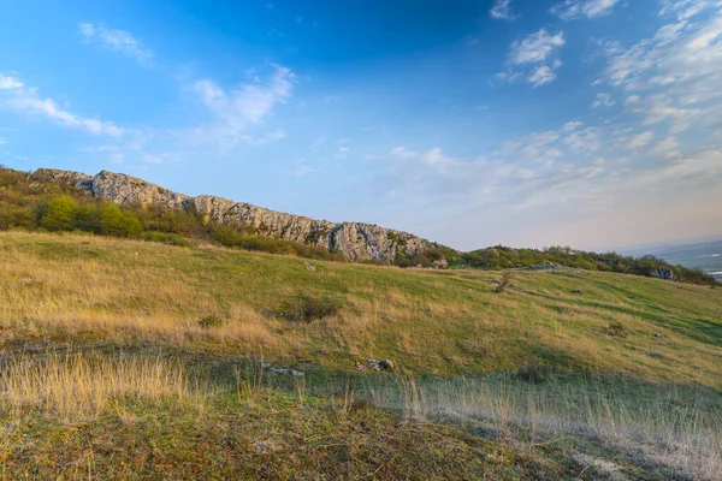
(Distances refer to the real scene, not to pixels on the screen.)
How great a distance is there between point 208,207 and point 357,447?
74.7 meters

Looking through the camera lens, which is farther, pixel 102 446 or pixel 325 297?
pixel 325 297

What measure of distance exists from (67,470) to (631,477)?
13.9ft

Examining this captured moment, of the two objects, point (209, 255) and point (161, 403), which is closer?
point (161, 403)

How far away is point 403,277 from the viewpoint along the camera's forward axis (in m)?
24.7

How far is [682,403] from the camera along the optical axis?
845 cm

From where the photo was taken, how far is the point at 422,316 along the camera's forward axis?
1539 cm

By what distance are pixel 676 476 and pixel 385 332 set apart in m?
10.4

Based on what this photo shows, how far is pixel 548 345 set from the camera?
12.7 metres

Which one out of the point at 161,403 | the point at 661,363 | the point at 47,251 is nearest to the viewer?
the point at 161,403

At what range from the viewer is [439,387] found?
25.3ft

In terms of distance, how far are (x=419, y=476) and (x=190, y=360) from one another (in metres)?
6.48

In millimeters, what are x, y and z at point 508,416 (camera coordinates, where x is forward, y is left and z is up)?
(4234, -1962, -2347)

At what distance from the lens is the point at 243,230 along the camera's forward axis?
205 ft

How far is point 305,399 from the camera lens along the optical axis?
13.9 ft

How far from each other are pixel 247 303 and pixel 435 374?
30.2ft

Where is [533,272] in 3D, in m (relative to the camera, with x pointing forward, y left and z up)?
(35.38, -19.20, -3.55)

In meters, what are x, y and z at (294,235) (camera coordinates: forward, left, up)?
(69.06, 14.50, 1.18)

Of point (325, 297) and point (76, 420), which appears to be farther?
point (325, 297)

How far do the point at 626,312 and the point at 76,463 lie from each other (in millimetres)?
30278

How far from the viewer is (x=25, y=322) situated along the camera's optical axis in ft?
27.8

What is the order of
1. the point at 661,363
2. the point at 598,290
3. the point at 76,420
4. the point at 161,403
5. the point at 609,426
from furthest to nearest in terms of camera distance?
1. the point at 598,290
2. the point at 661,363
3. the point at 609,426
4. the point at 161,403
5. the point at 76,420

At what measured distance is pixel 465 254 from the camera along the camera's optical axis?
6400cm
